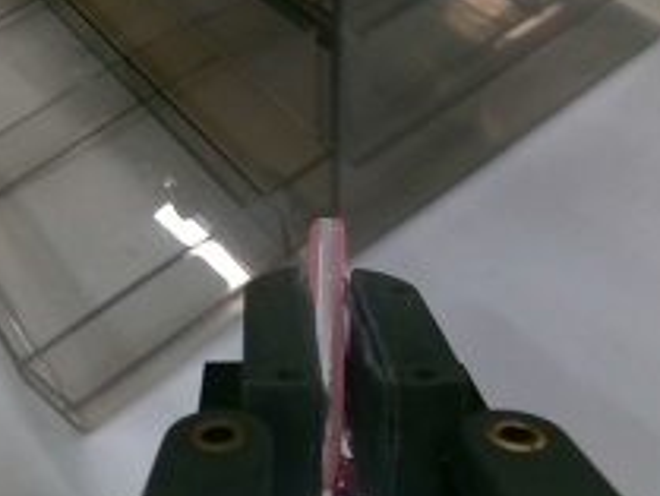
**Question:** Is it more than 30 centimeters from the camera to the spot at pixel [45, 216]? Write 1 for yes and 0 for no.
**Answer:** 0

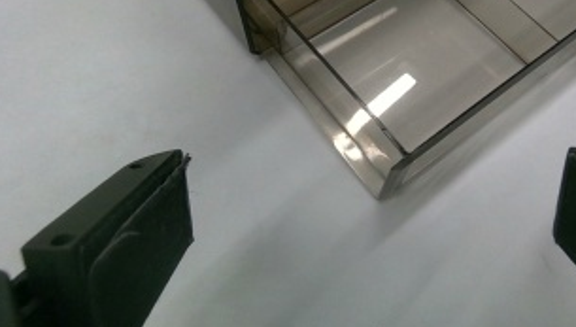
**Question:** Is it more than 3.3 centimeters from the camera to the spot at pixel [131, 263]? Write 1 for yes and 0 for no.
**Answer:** 1

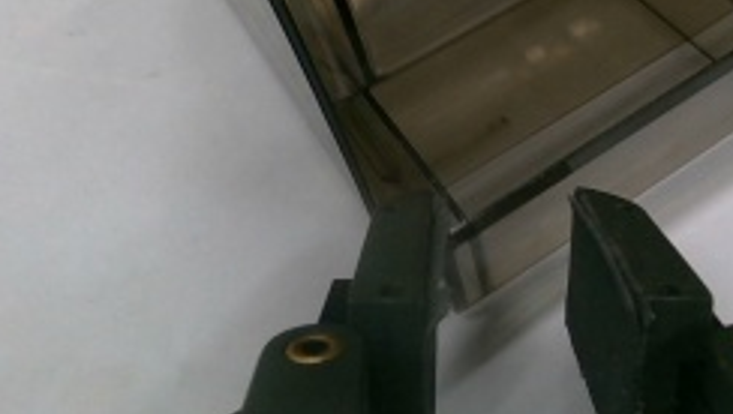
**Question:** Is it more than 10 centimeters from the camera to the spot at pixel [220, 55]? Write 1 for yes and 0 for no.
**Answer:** 1

